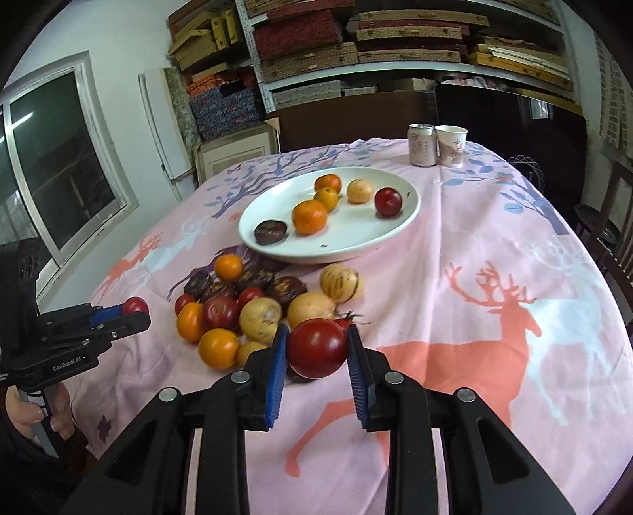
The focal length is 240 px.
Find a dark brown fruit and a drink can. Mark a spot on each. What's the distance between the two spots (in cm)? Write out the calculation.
Dark brown fruit: pixel (271, 231), depth ≈ 30.3 cm
Drink can: pixel (423, 147), depth ≈ 43.1 cm
Difference in the image plane ≈ 34.8 cm
Depth difference = 43.1 - 30.3 = 12.8 cm
Total distance = √(difference in the image plane² + depth difference²) = √(34.8² + 12.8²) = 37.1 cm
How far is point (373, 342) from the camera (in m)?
0.19
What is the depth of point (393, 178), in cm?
35.5
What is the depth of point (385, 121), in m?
1.05
